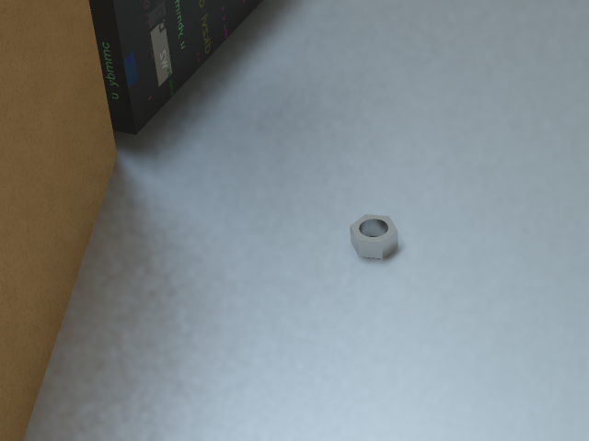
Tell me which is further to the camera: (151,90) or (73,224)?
(151,90)

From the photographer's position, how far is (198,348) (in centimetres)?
36.7

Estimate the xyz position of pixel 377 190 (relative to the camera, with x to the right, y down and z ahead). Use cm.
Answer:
(2.7, -1.0, 42.0)

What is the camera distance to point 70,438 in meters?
0.34

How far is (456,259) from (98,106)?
12.7 centimetres

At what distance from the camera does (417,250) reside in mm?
395

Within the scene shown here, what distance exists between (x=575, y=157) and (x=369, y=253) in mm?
84

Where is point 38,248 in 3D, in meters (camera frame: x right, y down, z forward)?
(-0.071, 0.008, 0.357)

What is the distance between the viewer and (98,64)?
1.382 ft

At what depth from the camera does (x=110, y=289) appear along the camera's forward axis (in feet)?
1.28

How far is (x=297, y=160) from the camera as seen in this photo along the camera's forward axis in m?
0.44

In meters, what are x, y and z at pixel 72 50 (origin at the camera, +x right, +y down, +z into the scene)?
(-0.067, -0.051, 0.390)

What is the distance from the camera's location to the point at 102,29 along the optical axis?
0.43 meters

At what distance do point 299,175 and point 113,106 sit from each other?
72mm

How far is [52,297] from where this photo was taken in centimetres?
37.1

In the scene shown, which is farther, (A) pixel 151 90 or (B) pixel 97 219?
(A) pixel 151 90

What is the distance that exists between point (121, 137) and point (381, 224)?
0.356 ft

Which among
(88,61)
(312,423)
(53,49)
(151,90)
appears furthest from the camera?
(151,90)

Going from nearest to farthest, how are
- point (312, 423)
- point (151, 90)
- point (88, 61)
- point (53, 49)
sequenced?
point (312, 423) < point (53, 49) < point (88, 61) < point (151, 90)

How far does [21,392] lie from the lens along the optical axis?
1.125 feet

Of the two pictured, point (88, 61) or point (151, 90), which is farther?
point (151, 90)

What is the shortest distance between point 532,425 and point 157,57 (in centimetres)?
19.7
